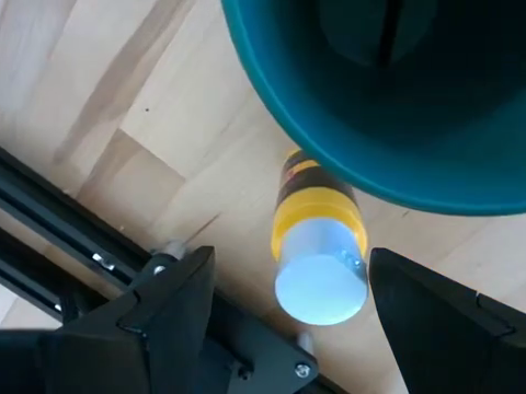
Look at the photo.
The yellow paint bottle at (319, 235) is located 1.2 cm from the end effector's fingertips.
